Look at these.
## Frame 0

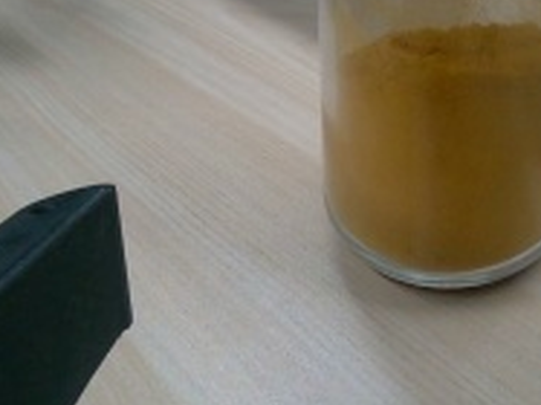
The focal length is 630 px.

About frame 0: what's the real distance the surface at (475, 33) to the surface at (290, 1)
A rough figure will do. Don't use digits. two hundred thirty-nine millimetres
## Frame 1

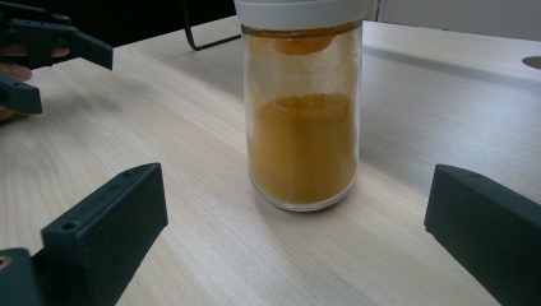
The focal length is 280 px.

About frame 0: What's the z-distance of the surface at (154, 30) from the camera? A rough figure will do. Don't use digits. three hundred sixty-five millimetres
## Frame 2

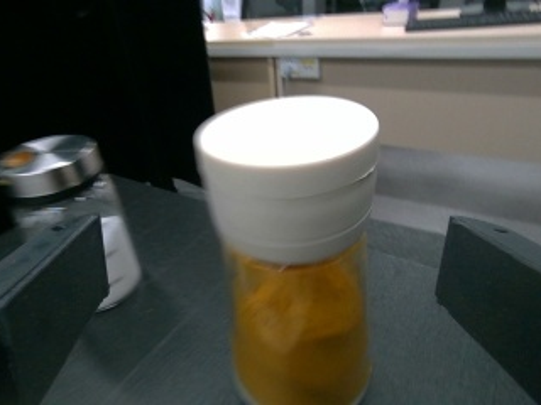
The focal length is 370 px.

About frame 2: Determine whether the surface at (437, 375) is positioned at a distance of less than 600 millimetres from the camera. yes
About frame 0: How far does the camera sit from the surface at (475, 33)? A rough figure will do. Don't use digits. one hundred fifty millimetres
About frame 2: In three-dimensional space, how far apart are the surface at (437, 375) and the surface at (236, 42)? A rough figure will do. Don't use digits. one thousand five hundred eleven millimetres
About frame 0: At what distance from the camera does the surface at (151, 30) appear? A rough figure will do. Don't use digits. three hundred sixty-six millimetres
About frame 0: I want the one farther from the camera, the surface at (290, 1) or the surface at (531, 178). the surface at (290, 1)
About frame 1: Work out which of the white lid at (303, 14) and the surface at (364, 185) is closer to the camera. the white lid at (303, 14)
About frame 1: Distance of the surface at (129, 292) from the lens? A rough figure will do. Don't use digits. one hundred fifty-seven millimetres
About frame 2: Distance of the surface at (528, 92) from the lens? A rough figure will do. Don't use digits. one thousand two hundred forty-nine millimetres
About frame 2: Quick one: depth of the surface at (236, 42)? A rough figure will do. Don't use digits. one thousand five hundred fifty-five millimetres
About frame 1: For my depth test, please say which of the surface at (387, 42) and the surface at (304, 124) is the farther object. the surface at (387, 42)
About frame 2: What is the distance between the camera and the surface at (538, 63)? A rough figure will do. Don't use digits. one thousand one hundred ninety-eight millimetres
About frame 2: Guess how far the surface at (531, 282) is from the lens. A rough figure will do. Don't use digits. seventy-four millimetres
